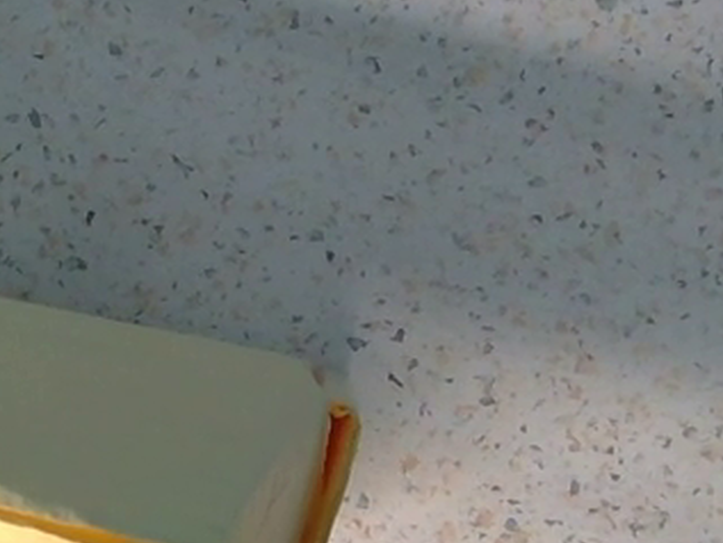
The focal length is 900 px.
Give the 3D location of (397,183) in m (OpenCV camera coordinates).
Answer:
(0.008, -0.020, 0.211)

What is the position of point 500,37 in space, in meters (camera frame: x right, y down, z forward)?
(0.031, -0.053, 0.213)

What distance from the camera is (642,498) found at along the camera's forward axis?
204 mm

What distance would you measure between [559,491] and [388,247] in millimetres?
66

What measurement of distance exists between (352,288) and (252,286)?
0.077 ft

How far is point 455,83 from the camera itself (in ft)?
0.698

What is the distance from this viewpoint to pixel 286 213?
212 mm

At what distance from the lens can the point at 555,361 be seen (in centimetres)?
20.7

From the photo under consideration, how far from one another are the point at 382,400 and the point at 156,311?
0.057 metres

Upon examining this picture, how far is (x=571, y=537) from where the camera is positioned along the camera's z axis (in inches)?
8.01

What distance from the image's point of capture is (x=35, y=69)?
21.7cm

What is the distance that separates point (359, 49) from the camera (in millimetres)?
214

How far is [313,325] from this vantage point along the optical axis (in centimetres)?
20.9

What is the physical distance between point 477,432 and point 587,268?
44mm

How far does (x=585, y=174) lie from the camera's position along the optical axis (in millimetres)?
210

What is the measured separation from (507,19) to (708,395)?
94 millimetres

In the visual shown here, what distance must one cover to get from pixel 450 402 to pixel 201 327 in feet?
0.197

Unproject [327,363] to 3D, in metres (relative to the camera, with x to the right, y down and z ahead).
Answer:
(-0.008, 0.022, 0.208)
